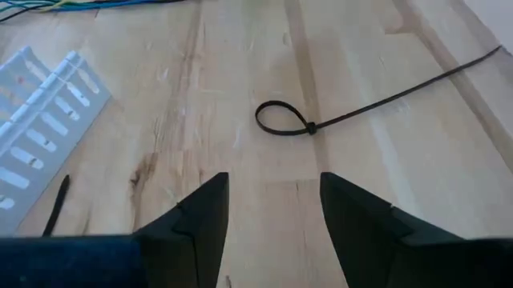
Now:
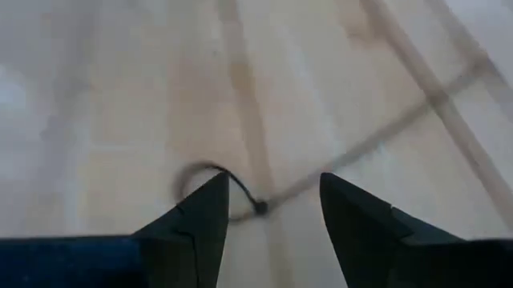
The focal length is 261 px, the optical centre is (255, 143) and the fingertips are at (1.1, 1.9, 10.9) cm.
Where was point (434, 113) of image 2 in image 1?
[450, 83]
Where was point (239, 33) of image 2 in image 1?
[301, 26]
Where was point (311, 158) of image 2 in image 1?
[349, 104]
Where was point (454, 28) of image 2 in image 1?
[477, 27]
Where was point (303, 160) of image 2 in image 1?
[343, 104]
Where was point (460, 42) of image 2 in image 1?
[479, 36]
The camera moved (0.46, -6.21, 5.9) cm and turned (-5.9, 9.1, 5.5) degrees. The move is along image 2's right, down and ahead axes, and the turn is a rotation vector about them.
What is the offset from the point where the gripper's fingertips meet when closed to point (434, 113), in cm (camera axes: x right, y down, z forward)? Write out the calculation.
Same point in image 1: (450, 83)
Lens distortion: small
With the camera's turn undone = (450, 83) rotated by (5.9, -9.1, -5.5) degrees = (389, 46)
Parallax in y = 46 - 113 = -67 px
Pixels from centre = 46 - 143 = -97 px
Depth = (focal length * move down - pixels from centre * move ahead) / parallax = (261 * (-6.21) - (-97) * 5.9) / (-67) = (-1620.81 - (-572.3)) / (-67) = -1048.51 / (-67) = 15.6 cm
Right of the camera = (x - centre x) * depth / focal length = (434 - 255) * 15.6 / 261 = 10.7 cm
Down from the camera = (y - centre y) * depth / focal length = (113 - 143) * 15.6 / 261 = -1.8 cm
From the fingertips = (right, down, depth) - fingertips = (10.7, -1.8, 15.6) - (1.1, 1.9, 10.9) = (9.6, -3.7, 4.7) cm
Between the fingers? no
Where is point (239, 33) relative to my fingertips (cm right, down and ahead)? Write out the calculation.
Same point in image 1: (301, 26)
Lens distortion: small
With the camera's turn undone = (301, 26) rotated by (5.9, -9.1, -5.5) degrees = (247, -8)
Parallax in y = -8 - 33 = -41 px
Pixels from centre = -8 - 143 = -151 px
Depth = (focal length * move down - pixels from centre * move ahead) / parallax = (261 * (-6.21) - (-151) * 5.9) / (-41) = (-1620.81 - (-890.9)) / (-41) = -729.91 / (-41) = 17.8 cm
Right of the camera = (x - centre x) * depth / focal length = (239 - 255) * 17.8 / 261 = -1.1 cm
Down from the camera = (y - centre y) * depth / focal length = (33 - 143) * 17.8 / 261 = -7.5 cm
From the fingertips = (right, down, depth) - fingertips = (-1.1, -7.5, 17.8) - (1.1, 1.9, 10.9) = (-2.2, -9.4, 6.9) cm
Between the fingers? no
